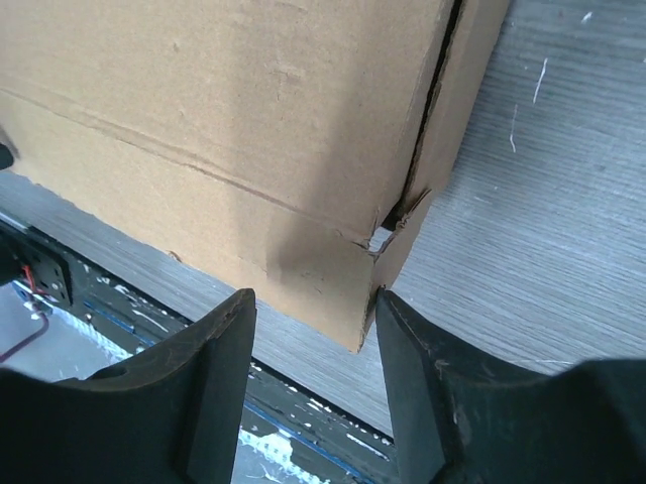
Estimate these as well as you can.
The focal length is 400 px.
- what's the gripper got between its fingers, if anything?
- a corner of the cardboard box
- Which of the spot at pixel (534, 21) and the spot at pixel (407, 164) is the camera farther from? Format: JSON
- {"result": "spot at pixel (534, 21)"}
- how far away is the spot at pixel (278, 463) from the camera in this shot
[centimetres] Format: JSON
- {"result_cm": 41.3}
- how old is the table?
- can't tell from a photo
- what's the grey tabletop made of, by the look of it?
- It looks like wood or a wood-grain laminate.
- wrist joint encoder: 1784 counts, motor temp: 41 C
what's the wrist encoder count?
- 1784 counts
- How far away does the box at (223, 112) sit from the point where this was shot? [centimetres] Format: JSON
- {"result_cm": 12.9}
- For this image, is the spot at pixel (325, 273) less than 8.1cm away from the camera? Format: JSON
- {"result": false}
